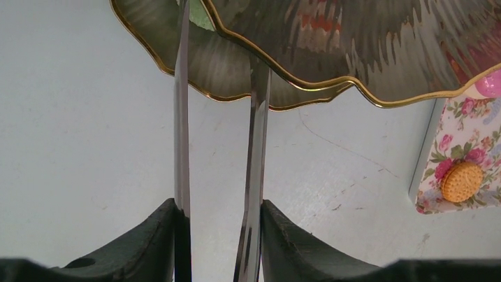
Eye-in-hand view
Moving straight at a fixed speed, which of the biscuit at column 462, row 180 or the tier at column 360, row 50 would take the camera more seconds to touch?
Answer:
the biscuit
A stop to keep the biscuit at column 462, row 180 from being shoved away by the gripper should go on which side of the biscuit at column 462, row 180, right or left, in the camera's view?
Answer:
right
From the camera's view, which way, left or right, would the gripper need to slide to meet the tier at column 360, row 50?
Answer:
right
Sorting the image centre and the biscuit at column 462, row 180 by x descending, which comes first, the object or the centre?
Answer:
the object
In a nearest-first ordering of the biscuit at column 462, row 180 and the tier at column 360, row 50 by distance from the camera, would placing the tier at column 360, row 50 first be correct or wrong?
Answer:
correct
